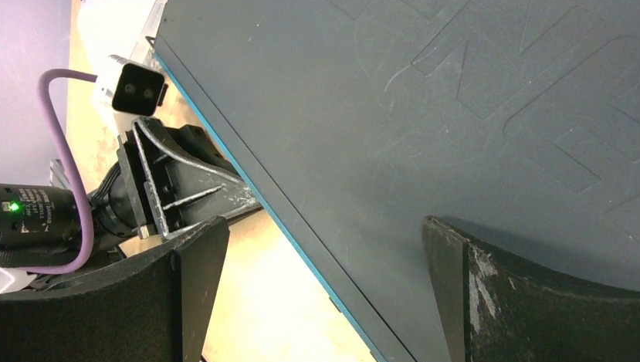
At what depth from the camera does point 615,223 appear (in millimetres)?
119

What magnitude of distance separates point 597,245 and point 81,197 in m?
0.327

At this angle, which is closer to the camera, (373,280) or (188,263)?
(188,263)

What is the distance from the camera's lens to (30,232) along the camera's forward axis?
9.69 inches

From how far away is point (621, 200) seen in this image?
118 mm

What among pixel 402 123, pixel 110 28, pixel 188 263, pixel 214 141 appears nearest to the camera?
pixel 188 263

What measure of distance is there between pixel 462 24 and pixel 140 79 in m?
0.256

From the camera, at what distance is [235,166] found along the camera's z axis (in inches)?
9.83

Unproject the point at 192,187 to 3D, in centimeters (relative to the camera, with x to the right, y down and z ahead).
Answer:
(-10.1, 0.6, 26.8)

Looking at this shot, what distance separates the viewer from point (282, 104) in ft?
0.725

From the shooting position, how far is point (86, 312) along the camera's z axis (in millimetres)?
62

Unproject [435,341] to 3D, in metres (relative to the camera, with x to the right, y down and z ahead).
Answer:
(0.056, 0.078, 0.159)

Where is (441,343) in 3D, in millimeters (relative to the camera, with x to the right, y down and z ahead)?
(59, 78, 157)

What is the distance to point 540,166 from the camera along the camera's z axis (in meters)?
0.133

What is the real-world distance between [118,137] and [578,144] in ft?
0.997

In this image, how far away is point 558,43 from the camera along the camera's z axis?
0.128 m

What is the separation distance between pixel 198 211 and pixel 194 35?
0.479 ft

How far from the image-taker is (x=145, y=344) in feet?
0.269

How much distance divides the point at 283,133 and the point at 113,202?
0.171 m

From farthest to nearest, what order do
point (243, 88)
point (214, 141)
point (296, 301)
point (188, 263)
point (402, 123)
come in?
point (214, 141)
point (296, 301)
point (243, 88)
point (402, 123)
point (188, 263)

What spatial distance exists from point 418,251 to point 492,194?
4.4 centimetres

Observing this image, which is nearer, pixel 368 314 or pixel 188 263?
pixel 188 263

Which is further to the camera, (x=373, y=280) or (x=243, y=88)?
(x=243, y=88)
